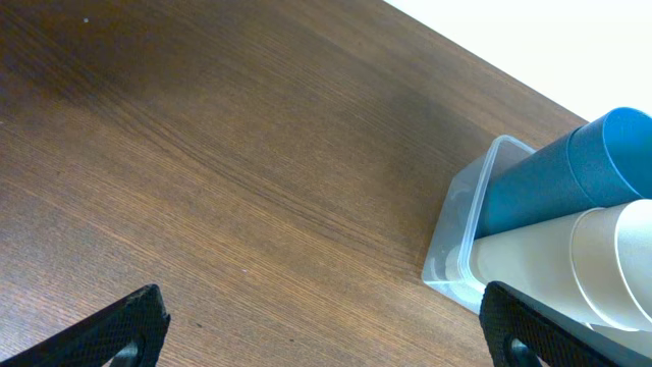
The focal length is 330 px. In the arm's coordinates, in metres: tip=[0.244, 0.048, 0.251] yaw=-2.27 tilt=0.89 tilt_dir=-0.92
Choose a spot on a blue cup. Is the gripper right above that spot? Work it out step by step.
Blue cup: at (587, 172)
Where the gripper would land: (254, 317)
Gap right in the image: about 0.242 m
Gap up in the image: about 0.109 m
Image right, in the arm's axes = (cos(yaw), sin(yaw)) = (cos(-2.27), sin(-2.27)) = (-0.644, -0.765)
Image up, in the arm's axes = (-sin(yaw), cos(yaw)) = (0.765, -0.644)
Move = gap right * image right + gap up * image up = 0.242 * (-0.644, -0.765) + 0.109 * (0.765, -0.644) = (-0.072, -0.255) m
New position = tip + move = (0.244, 0.048) + (-0.072, -0.255) = (0.172, -0.207) m
Distance to move = sqrt((-0.072)^2 + (-0.255)^2) = 0.265 m
Lined up (within 0.02 m)? 0.265 >= 0.02, so no
